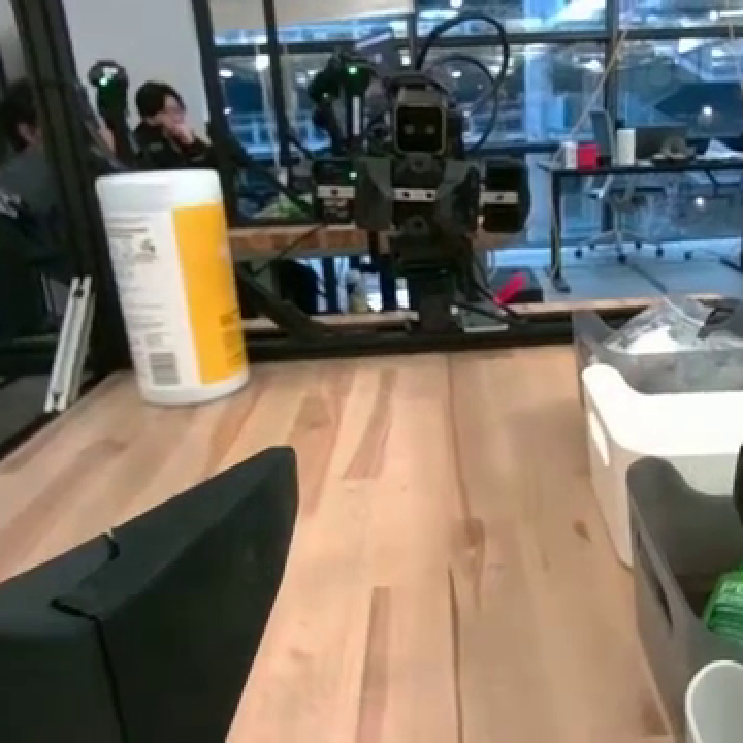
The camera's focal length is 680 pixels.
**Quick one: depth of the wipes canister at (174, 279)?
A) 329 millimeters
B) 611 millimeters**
B

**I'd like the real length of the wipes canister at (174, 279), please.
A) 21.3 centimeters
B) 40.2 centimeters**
A

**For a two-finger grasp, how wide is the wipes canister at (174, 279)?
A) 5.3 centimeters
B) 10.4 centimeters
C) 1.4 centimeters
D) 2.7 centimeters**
B

